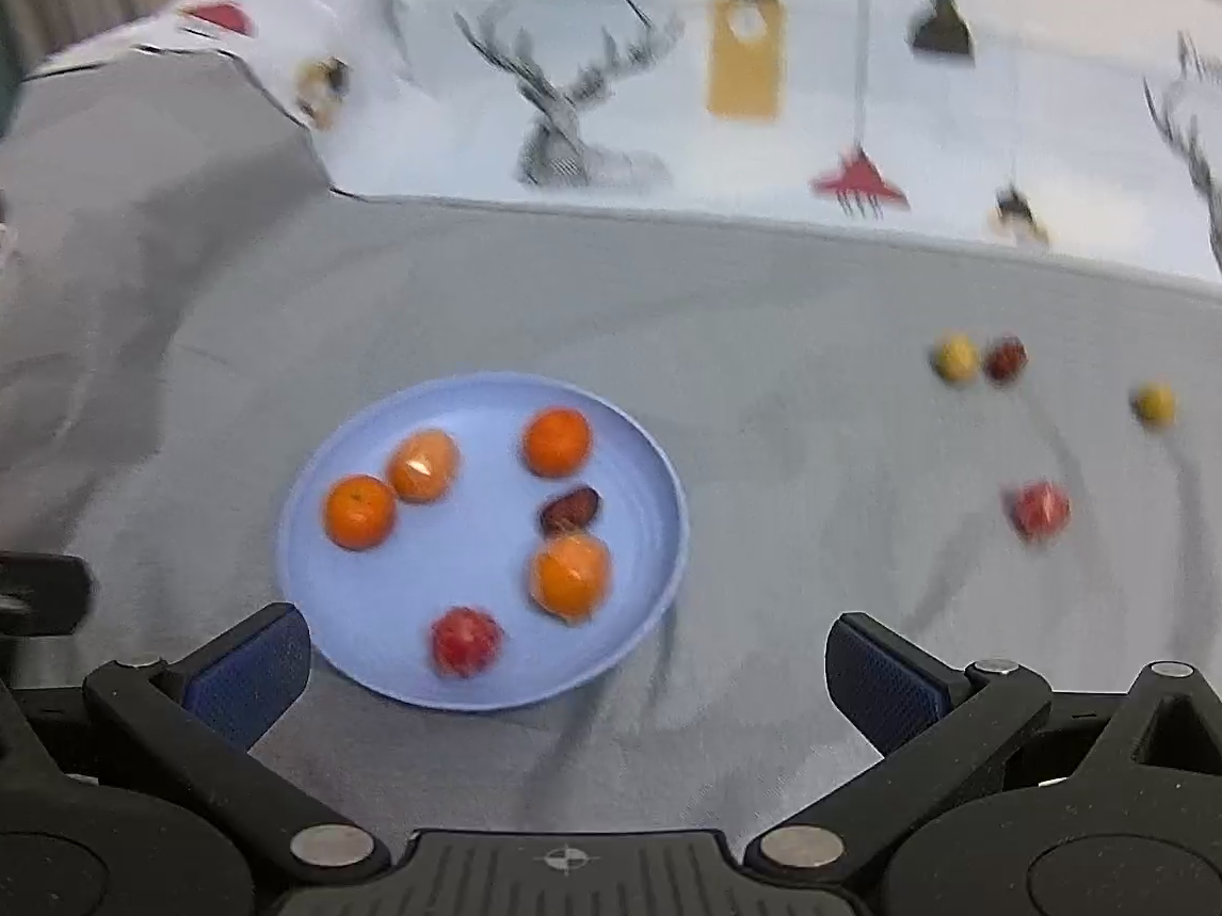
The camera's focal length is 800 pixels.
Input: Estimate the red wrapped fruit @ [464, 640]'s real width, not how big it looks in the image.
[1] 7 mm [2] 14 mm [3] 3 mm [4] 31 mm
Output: 4
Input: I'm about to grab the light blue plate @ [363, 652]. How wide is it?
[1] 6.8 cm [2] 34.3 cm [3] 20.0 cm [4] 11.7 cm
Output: 3
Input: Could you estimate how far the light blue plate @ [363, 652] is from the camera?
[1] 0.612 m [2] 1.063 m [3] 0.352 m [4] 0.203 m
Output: 3
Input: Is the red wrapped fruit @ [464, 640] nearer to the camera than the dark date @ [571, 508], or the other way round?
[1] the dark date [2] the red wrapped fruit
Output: 2
